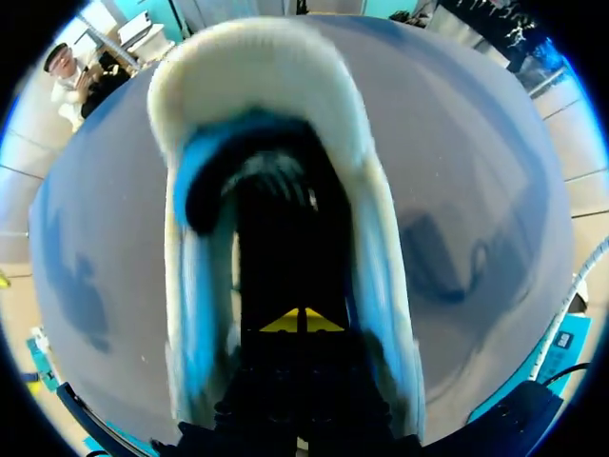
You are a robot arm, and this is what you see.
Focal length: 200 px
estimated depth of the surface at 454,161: 14.3 cm.
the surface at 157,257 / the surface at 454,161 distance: 28.2 cm.
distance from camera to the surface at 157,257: 13.7 cm.
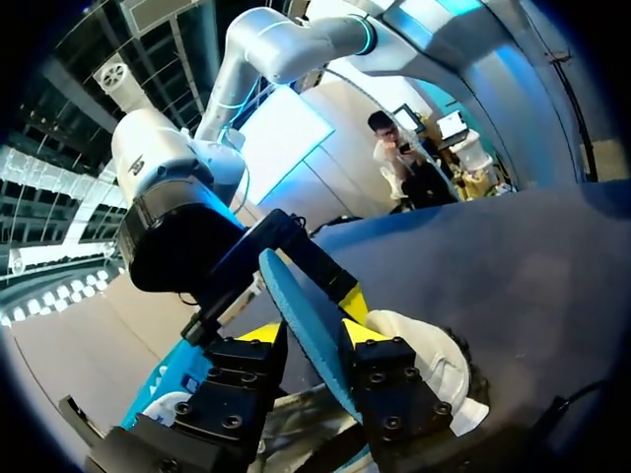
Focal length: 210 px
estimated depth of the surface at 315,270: 13.8 cm.
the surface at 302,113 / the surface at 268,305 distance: 154.4 cm.
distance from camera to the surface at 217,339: 14.2 cm.
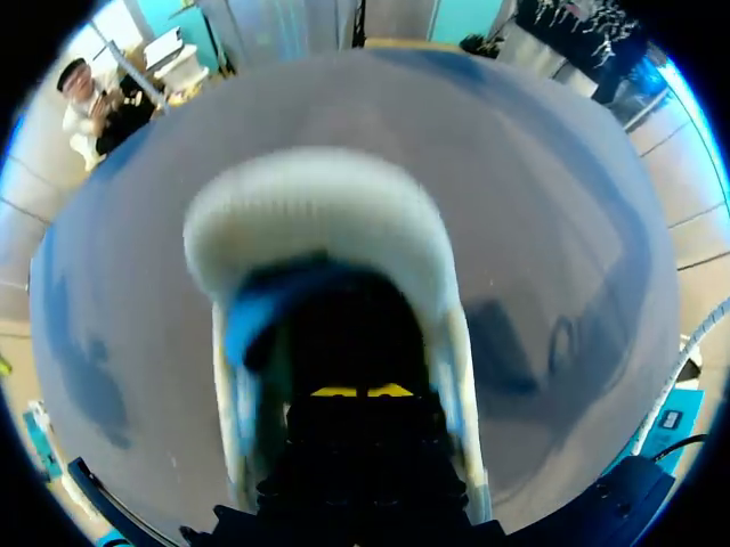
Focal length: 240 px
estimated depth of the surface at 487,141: 17.0 cm.
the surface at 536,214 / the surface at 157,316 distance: 31.7 cm.
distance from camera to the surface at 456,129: 17.0 cm.
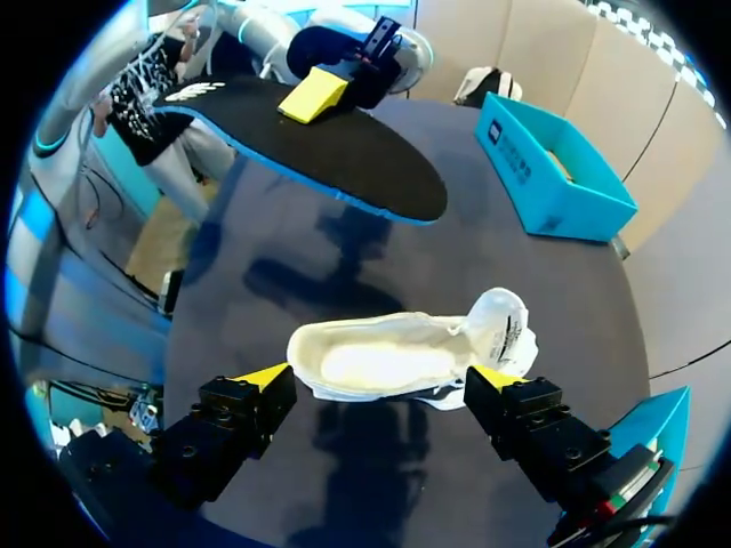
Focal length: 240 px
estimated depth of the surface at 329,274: 34.1 cm.
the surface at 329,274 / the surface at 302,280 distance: 4.1 cm.
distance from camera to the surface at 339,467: 22.5 cm.
